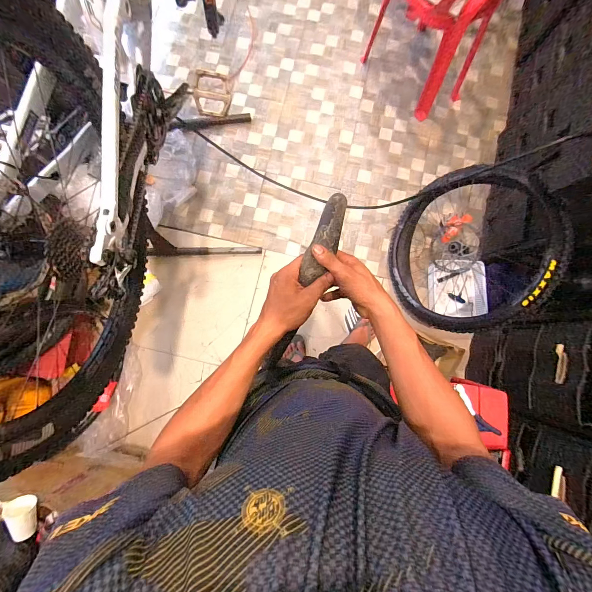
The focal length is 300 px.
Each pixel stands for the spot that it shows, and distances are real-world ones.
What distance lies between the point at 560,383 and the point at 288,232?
1.154 m

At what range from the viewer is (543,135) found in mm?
1256

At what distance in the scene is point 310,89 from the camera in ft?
5.150

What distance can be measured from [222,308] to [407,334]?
1150mm

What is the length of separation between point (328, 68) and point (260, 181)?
0.725m

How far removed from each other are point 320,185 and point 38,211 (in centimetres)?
121.1

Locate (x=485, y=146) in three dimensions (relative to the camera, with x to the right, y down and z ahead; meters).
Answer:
(1.027, -0.812, 1.617)

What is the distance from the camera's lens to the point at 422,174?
151.8 centimetres

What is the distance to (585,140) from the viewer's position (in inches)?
31.92

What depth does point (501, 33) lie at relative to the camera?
1.612m

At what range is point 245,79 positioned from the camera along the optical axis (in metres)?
1.572

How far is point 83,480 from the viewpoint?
999 mm

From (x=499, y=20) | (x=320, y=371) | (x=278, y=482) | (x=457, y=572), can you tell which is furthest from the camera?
(x=499, y=20)

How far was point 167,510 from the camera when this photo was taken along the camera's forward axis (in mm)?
222

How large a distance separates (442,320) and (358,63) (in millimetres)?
1404

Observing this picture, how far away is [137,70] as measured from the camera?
63.3cm

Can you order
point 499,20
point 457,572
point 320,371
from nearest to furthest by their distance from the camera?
1. point 457,572
2. point 320,371
3. point 499,20

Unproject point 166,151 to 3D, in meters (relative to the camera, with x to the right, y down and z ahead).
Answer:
(-0.613, -0.687, 1.410)

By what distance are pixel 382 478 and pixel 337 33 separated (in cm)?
209.7

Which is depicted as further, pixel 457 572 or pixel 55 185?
pixel 55 185

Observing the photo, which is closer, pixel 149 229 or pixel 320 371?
pixel 320 371

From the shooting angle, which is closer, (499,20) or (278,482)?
(278,482)

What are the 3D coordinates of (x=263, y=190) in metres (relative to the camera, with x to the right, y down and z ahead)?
(-0.162, -0.530, 1.491)
